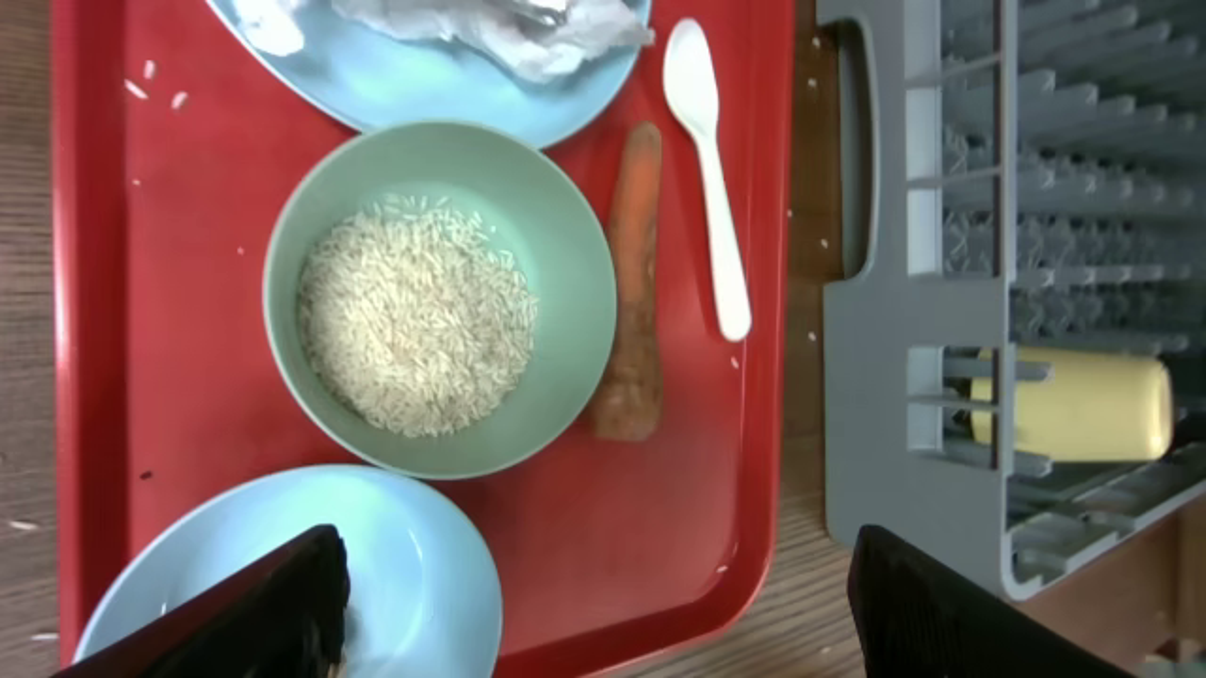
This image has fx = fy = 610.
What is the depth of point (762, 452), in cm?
33.3
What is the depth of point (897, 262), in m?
0.330
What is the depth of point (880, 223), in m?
0.337
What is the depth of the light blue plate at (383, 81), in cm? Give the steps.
Physical size ≈ 13.0 cm
Opposite edges: (253, 52), (605, 106)
Apparent size = √((605 − 253)² + (106 − 52)²) = 356 px
Distance from the camera = focal length × physical size / apparent size = 610 × 13.0 / 356 = 22.3 cm
